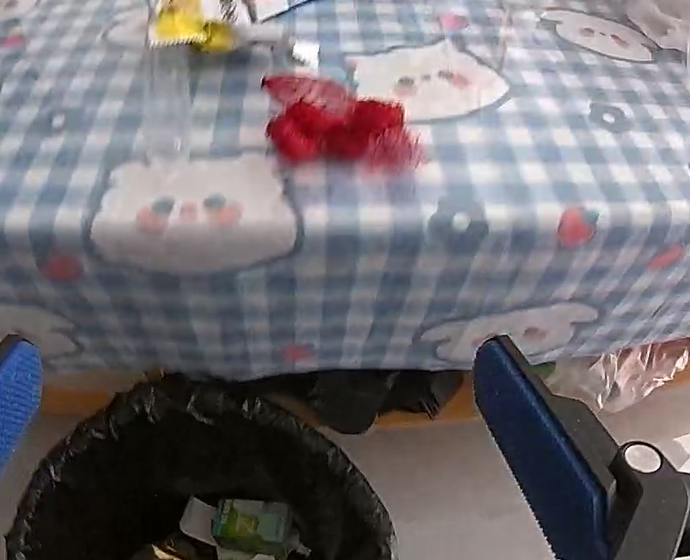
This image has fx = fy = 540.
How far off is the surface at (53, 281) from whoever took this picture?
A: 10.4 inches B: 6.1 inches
A
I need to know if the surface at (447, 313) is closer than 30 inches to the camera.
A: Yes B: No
A
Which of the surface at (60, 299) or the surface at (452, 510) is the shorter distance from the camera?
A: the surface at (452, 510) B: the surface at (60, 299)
B
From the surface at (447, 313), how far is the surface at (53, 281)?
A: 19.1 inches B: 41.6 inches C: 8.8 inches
C
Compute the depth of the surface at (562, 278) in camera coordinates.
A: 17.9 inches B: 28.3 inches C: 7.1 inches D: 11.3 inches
D
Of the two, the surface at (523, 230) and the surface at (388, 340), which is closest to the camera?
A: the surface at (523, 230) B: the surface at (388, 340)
A
